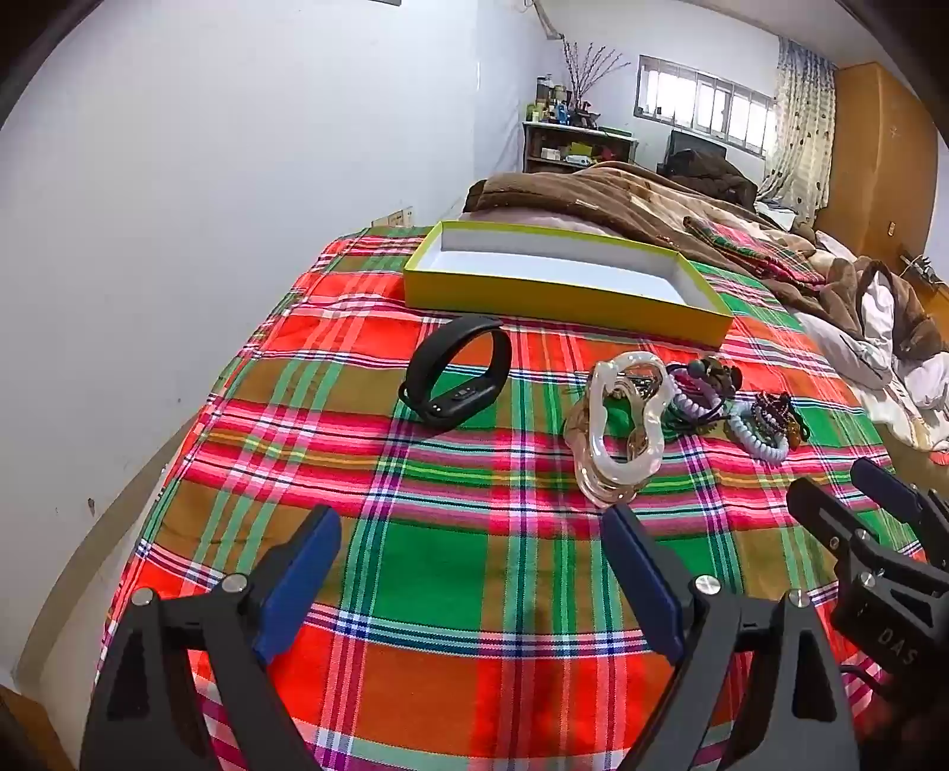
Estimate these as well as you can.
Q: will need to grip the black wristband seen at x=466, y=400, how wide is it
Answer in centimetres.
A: 6.3 centimetres
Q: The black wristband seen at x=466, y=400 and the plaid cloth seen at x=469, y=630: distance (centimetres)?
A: 11.8 centimetres
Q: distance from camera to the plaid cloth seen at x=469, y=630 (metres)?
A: 0.119 metres
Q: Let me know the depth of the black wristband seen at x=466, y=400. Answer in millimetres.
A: 198 millimetres
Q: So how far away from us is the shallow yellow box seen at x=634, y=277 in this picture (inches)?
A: 13.7 inches
